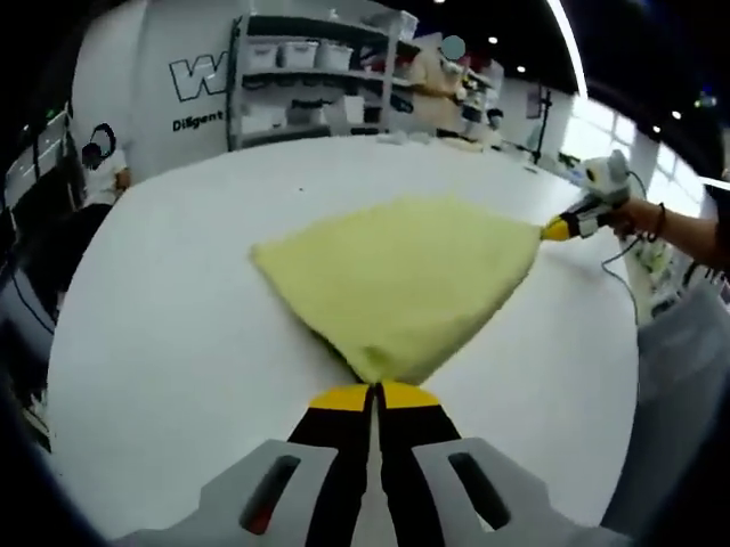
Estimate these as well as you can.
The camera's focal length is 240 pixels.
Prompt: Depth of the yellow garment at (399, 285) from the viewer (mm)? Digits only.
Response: 210

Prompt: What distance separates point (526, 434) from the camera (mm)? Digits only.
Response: 115

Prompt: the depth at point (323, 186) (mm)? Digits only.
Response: 421

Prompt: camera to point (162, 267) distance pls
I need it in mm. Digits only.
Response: 215

